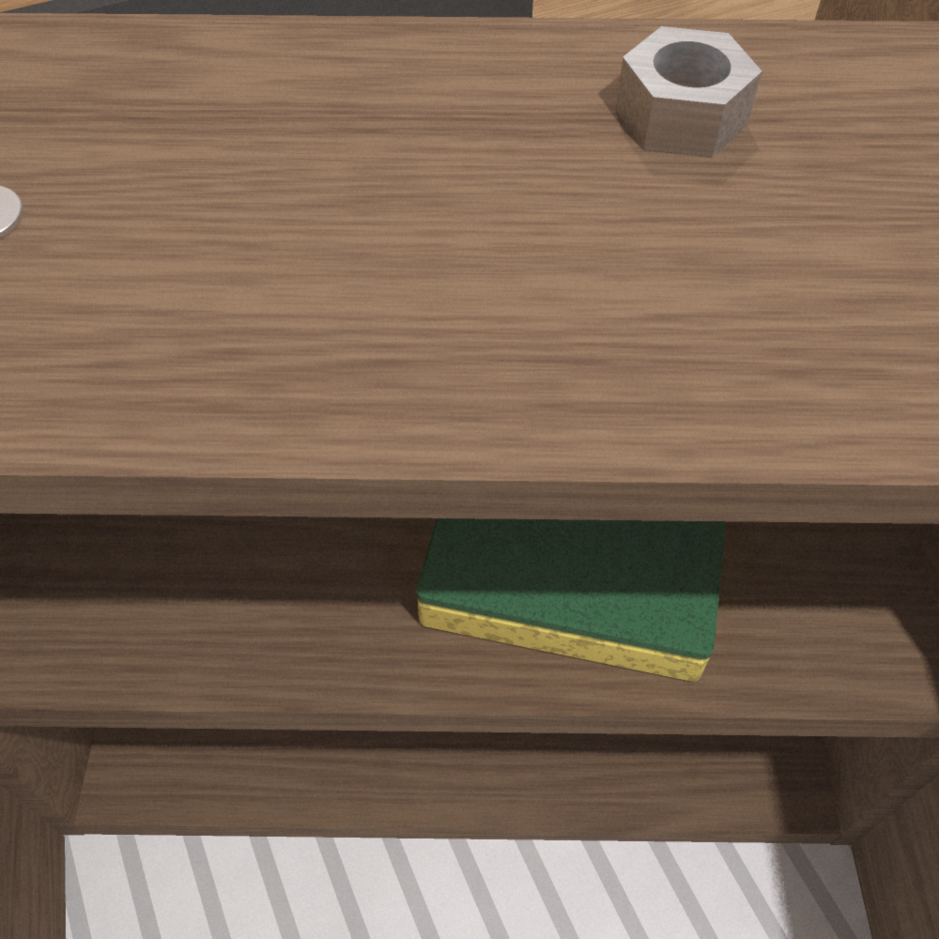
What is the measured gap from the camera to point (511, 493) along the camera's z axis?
0.726 feet

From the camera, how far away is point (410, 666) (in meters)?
0.34

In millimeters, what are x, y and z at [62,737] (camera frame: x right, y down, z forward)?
(-173, 114, 432)

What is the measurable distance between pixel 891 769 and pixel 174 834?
0.31 metres

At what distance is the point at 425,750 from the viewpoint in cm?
46.5

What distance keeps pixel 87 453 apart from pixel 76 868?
0.30 metres

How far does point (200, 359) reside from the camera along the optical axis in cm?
23.6

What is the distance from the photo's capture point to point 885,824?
0.42m

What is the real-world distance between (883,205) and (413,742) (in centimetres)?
31.0

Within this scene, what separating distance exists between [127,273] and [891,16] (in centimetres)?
80.3

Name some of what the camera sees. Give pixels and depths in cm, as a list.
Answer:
- sponge (580, 588): 33.0 cm

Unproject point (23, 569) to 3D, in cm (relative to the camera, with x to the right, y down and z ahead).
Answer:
(-15.8, 3.5, 36.1)

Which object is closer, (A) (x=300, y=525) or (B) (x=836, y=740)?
(A) (x=300, y=525)

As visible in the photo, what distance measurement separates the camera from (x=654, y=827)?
0.45 meters

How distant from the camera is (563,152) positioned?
278 mm

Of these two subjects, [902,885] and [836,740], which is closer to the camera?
[902,885]

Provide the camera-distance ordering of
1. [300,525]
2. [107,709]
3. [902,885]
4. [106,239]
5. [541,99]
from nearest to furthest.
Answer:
[106,239] → [541,99] → [107,709] → [300,525] → [902,885]

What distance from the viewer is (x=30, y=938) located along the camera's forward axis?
39.3 centimetres
